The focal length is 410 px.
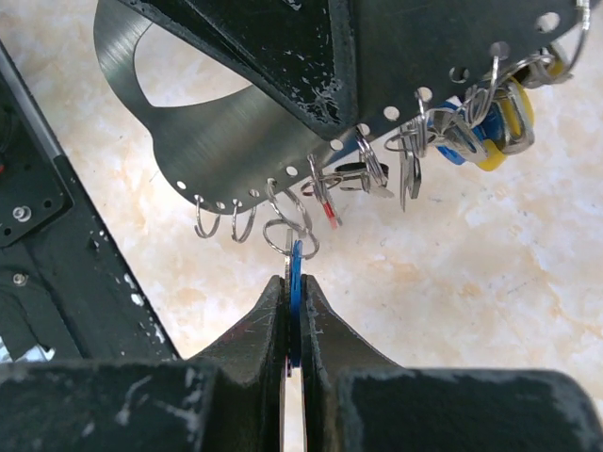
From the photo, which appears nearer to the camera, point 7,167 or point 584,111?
point 584,111

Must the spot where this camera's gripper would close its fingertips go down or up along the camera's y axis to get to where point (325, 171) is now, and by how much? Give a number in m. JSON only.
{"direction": "up", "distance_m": 0.041}

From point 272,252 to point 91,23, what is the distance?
27.3 cm

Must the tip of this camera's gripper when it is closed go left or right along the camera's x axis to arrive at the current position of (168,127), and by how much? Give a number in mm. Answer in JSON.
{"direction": "left", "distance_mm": 44}

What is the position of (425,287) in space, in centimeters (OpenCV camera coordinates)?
(9.2, 4.6, 30.1)

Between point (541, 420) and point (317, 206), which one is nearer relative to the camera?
point (541, 420)

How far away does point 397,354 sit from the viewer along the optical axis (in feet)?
0.969

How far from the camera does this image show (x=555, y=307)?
11.33 inches

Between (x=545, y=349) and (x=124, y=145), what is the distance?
14.39 inches

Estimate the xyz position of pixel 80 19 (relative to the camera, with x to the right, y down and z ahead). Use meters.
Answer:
(-0.204, -0.190, 0.375)

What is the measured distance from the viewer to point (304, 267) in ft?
1.028

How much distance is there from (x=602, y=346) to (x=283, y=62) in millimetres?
306

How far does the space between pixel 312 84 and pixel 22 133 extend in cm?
35.0

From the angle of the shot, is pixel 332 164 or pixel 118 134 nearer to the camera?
pixel 332 164

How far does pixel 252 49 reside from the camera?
0.342 ft

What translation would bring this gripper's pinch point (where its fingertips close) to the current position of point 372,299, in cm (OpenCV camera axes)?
(5.5, 3.4, 15.5)

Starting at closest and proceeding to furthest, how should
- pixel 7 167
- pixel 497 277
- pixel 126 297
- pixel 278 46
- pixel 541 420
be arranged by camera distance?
1. pixel 541 420
2. pixel 278 46
3. pixel 497 277
4. pixel 126 297
5. pixel 7 167

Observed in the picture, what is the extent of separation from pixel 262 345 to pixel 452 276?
0.247 m

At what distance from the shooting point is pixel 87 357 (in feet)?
1.041

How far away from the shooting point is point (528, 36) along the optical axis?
93mm

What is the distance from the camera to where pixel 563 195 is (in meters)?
0.300

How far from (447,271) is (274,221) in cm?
13.6

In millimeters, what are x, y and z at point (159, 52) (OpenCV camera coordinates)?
(-125, -153, 360)

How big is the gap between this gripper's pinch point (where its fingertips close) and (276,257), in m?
0.170

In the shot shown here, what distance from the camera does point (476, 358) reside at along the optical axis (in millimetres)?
288

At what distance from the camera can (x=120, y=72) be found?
134 millimetres

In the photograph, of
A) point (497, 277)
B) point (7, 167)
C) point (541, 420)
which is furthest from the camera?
point (7, 167)
